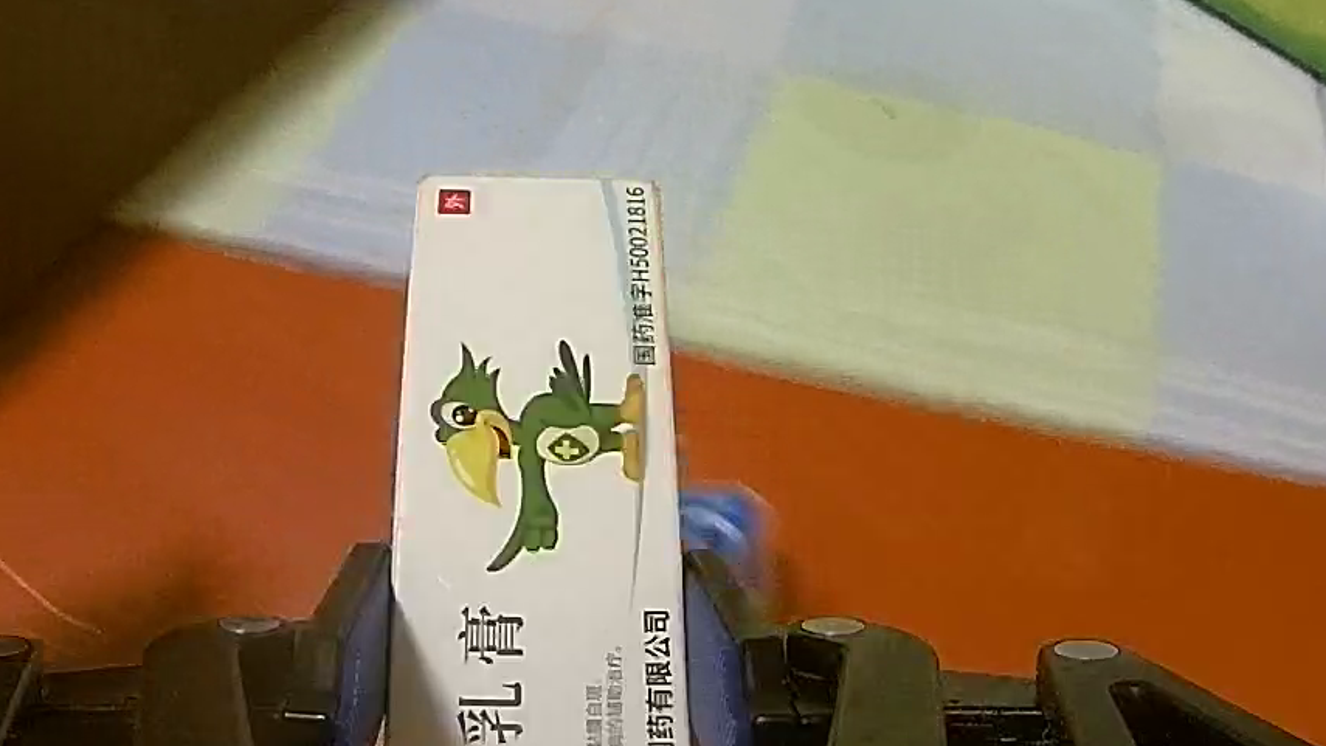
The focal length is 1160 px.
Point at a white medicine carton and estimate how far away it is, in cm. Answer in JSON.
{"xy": [535, 704], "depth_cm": 12.4}
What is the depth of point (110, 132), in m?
0.393
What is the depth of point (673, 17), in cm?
45.2
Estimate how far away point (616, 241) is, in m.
0.158
